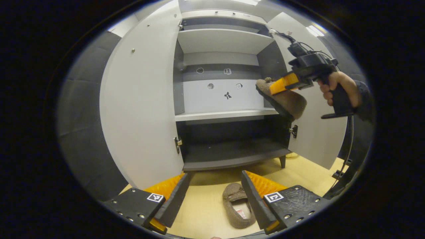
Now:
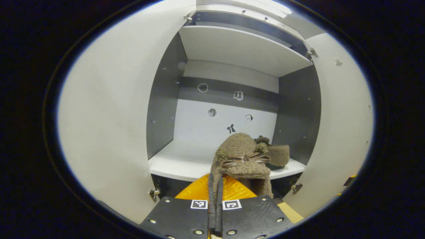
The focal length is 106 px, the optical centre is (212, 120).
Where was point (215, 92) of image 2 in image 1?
[210, 72]
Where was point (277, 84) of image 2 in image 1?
[256, 59]
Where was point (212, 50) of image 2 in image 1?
[200, 43]
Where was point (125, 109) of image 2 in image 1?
[166, 70]
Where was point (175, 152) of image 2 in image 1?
[190, 113]
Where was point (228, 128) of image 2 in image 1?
[225, 95]
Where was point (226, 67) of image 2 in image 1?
[213, 54]
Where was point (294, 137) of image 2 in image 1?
hidden
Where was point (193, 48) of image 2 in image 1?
[187, 44]
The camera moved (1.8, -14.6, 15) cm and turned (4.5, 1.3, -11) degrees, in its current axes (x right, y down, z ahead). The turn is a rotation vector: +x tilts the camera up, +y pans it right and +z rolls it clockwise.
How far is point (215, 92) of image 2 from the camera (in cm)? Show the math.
Match in image 1: (210, 72)
Lens distortion: too large to triangulate
Estimated depth ≈ 47.4 cm
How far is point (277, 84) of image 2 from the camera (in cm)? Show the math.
Match in image 1: (256, 59)
Lens distortion: too large to triangulate
Estimated depth ≈ 48.9 cm
